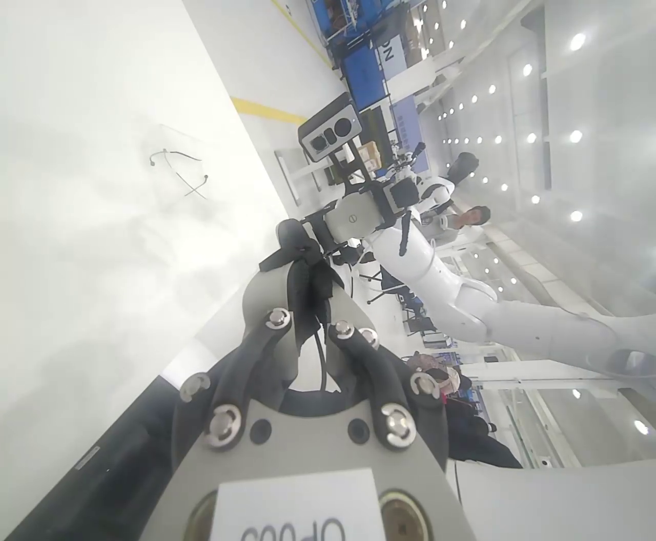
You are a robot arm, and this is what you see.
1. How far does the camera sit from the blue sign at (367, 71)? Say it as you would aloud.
one hundred seventy-three inches
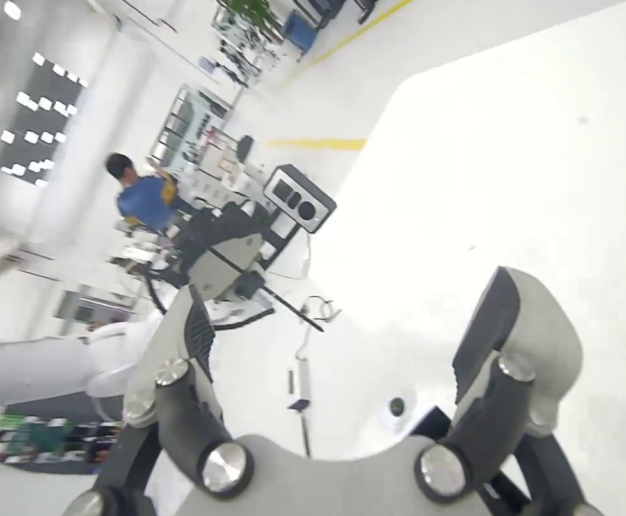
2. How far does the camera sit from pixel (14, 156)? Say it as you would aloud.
two hundred thirty-six inches
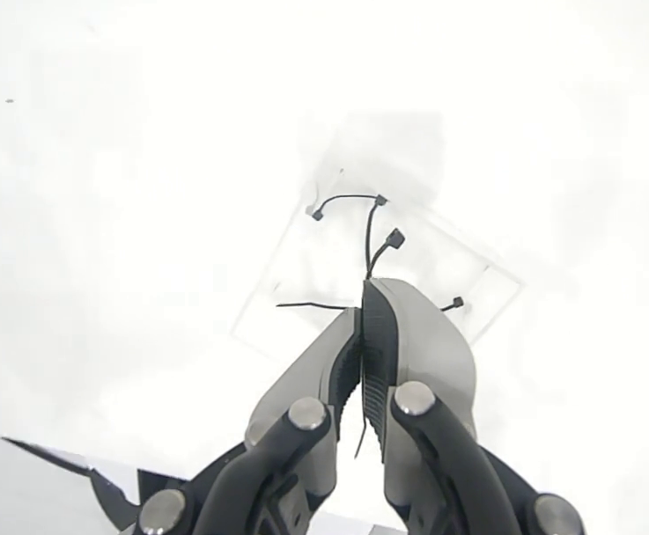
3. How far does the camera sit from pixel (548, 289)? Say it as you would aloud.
seven inches
